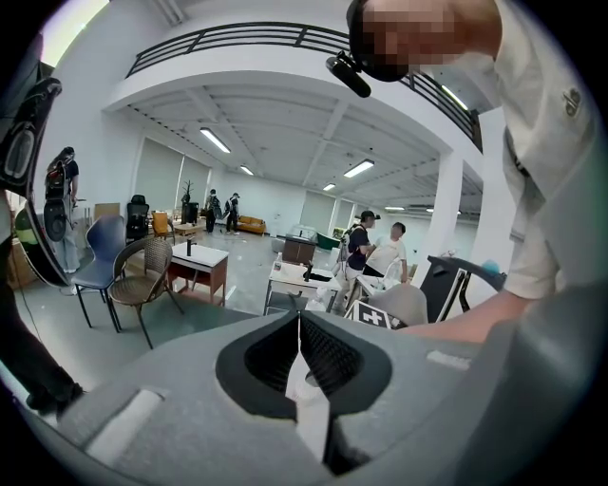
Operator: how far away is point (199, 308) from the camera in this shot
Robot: The distance between the lens and point (199, 308) is 122.7cm.
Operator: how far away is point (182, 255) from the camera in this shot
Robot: The distance between the lens and point (182, 255) is 121.7cm.
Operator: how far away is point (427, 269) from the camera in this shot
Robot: The distance between the lens and point (427, 269) is 142.7cm.
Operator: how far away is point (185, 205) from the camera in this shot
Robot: The distance between the lens and point (185, 205) is 389.9cm.
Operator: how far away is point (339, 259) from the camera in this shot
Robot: The distance between the lens and point (339, 259) is 213.9cm.
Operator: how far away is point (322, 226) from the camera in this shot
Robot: The distance between the lens and point (322, 226) is 478.4cm.
